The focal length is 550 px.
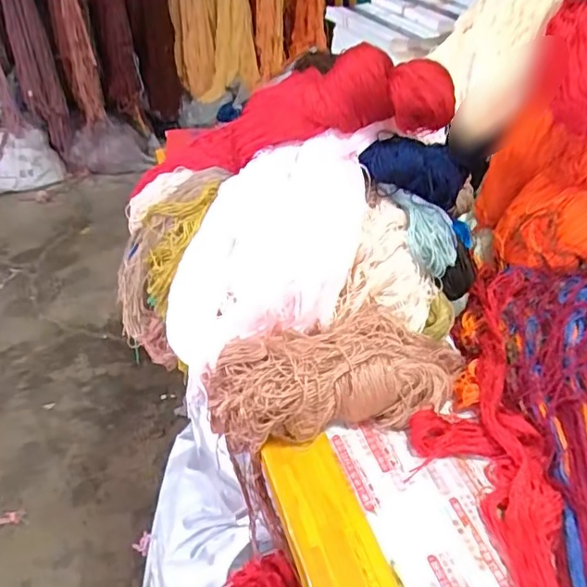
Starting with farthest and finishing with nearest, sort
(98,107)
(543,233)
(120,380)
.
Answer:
(98,107), (120,380), (543,233)

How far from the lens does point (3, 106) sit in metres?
2.364

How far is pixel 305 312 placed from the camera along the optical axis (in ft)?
1.799

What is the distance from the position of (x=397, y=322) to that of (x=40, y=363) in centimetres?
129.2

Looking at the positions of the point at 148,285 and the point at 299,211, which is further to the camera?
the point at 148,285

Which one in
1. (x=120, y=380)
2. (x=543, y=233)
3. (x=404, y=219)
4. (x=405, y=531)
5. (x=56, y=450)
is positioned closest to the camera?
(x=405, y=531)

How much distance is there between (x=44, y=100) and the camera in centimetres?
226.5

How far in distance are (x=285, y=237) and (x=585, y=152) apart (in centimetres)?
33.5

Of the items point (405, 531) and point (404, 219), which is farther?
point (404, 219)

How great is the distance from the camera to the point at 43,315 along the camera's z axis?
168.6 cm

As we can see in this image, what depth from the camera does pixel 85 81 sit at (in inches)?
93.16

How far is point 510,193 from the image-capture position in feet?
2.307

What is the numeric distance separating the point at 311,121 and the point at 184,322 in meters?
0.248

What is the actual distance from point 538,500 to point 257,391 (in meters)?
0.249

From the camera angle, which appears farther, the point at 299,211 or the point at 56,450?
the point at 56,450

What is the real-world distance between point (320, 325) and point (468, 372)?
16.0 cm

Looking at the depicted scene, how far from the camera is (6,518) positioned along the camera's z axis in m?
1.137

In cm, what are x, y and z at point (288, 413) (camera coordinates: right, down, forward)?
(-0.4, 10.5, 47.8)

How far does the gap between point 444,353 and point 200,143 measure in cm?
39.5

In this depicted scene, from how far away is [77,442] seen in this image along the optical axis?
4.296 ft

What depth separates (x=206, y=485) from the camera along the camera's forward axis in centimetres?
93.1

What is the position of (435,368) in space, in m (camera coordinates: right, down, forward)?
(0.136, 0.072, 0.524)

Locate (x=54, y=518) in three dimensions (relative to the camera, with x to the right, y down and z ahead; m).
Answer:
(-0.508, 0.477, 1.163)
